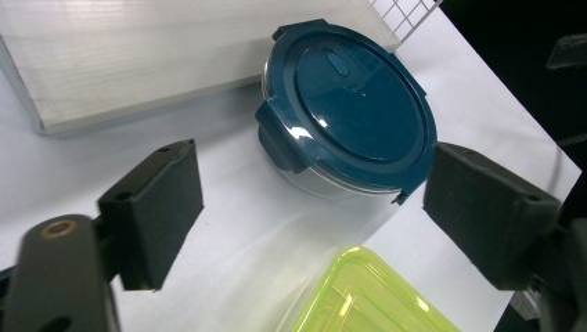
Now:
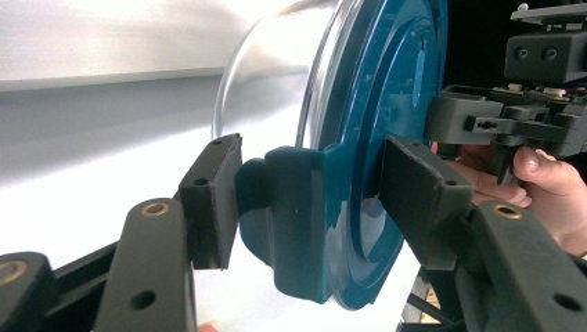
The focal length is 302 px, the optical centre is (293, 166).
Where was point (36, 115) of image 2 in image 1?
[219, 107]
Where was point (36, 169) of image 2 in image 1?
[224, 136]
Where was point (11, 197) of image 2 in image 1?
[215, 151]
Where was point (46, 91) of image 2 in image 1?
[222, 93]
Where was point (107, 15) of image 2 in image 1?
[247, 41]
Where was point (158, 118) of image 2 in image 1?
hidden
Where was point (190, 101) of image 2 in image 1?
hidden
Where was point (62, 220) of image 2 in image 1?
[240, 165]
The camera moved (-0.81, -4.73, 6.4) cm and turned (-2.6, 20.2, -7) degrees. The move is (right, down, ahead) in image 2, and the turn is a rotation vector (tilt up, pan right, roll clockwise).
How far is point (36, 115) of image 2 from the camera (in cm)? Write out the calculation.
In image 1: (219, 107)
Lens distortion: small
Corrected for the turn = (219, 107) rotated by (2.6, -20.2, 7) degrees = (99, 64)
Disparity in x = 99 - 36 = 63 px
Pixels from centre = 99 - 293 = -194 px
Depth = (focal length * move right - pixels from centre * move ahead) / disparity = (302 * (-0.81) - (-194) * 6.4) / 63 = (-244.62 - (-1241.6)) / 63 = 996.98 / 63 = 15.8 cm
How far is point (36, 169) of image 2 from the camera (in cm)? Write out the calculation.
In image 1: (224, 136)
Lens distortion: small
Corrected for the turn = (224, 136) rotated by (2.6, -20.2, 7) degrees = (102, 99)
Disparity in y = 99 - 169 = -70 px
Pixels from centre = 99 - 166 = -67 px
Depth = (focal length * move down - pixels from centre * move ahead) / disparity = (302 * (-4.73) - (-67) * 6.4) / (-70) = (-1428.46 - (-428.8)) / (-70) = -999.66 / (-70) = 14.3 cm
